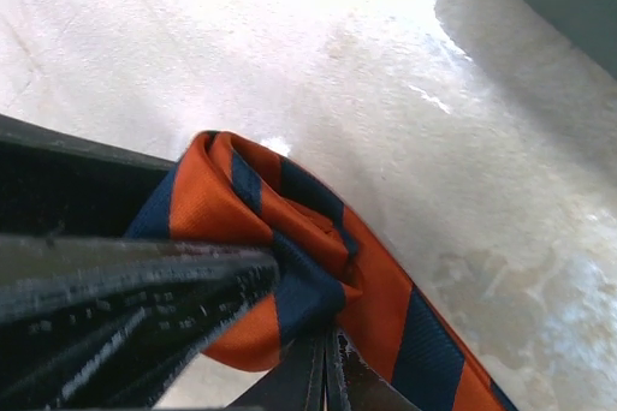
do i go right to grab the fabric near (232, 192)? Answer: No.
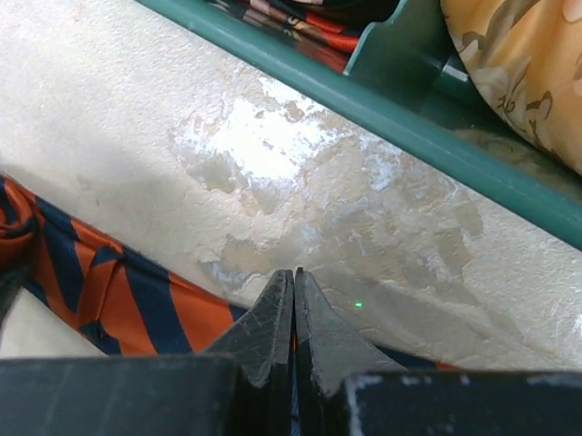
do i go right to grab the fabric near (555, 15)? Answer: Yes.
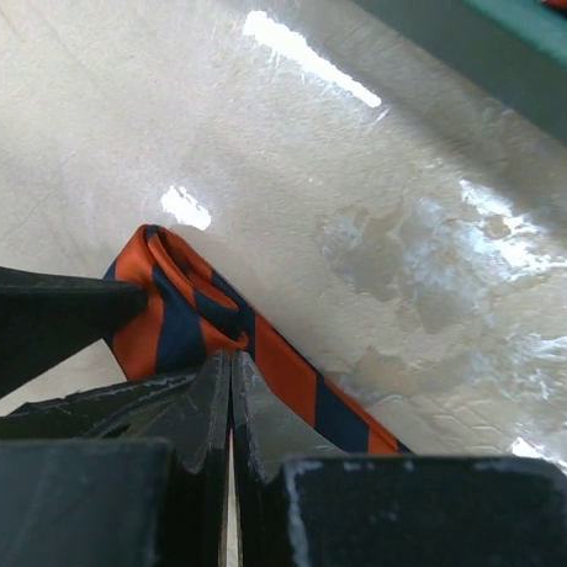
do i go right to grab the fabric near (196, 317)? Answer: No.
